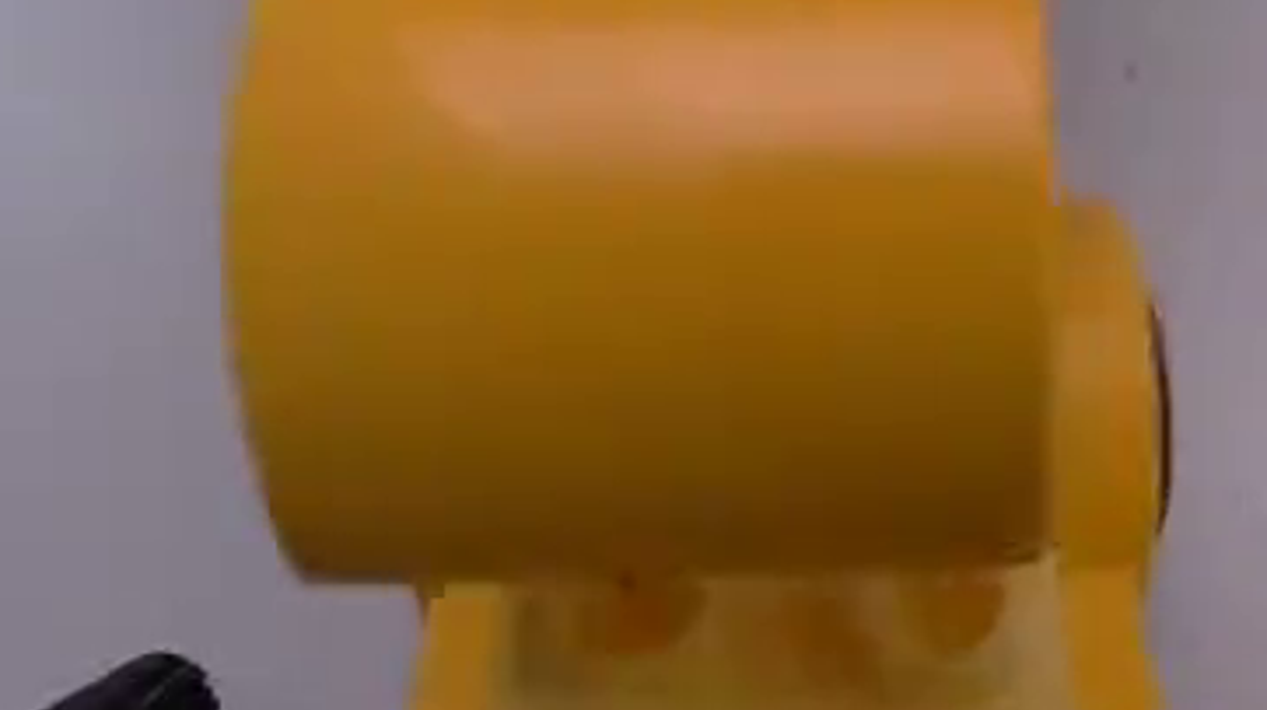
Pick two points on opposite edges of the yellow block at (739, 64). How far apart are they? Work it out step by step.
Physical size ≈ 3.0 cm
Opposite edges: (244, 78), (1042, 57)
Size in pixels = √((1042 - 244)² + (78 - 57)²) = 798 px
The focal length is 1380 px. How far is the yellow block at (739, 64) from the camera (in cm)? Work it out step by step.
Distance from the camera = focal length · physical size / size in pixels = 1380 · 3.0 / 798 = 5.2 cm
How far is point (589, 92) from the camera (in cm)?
5.1
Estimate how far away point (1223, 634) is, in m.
0.118
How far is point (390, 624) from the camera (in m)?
0.118
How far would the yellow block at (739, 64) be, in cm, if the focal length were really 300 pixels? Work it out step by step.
Distance from the camera = focal length · physical size / size in pixels = 300 · 3.0 / 798 = 1.1 cm
